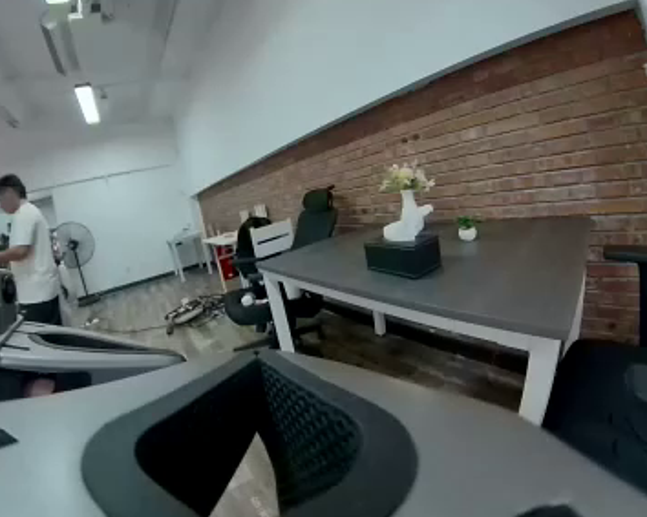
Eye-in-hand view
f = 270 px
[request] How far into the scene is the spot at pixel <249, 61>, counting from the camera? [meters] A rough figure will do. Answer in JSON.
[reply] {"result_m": 1.88}
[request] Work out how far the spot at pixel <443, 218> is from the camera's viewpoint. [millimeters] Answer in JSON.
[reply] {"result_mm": 1383}
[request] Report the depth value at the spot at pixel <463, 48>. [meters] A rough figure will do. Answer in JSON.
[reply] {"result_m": 0.88}
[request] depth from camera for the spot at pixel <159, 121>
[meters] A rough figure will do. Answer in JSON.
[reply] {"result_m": 3.80}
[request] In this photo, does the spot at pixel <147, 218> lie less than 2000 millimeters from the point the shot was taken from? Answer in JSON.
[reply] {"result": false}
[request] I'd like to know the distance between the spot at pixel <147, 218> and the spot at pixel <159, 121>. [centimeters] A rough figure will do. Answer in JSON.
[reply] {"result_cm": 173}
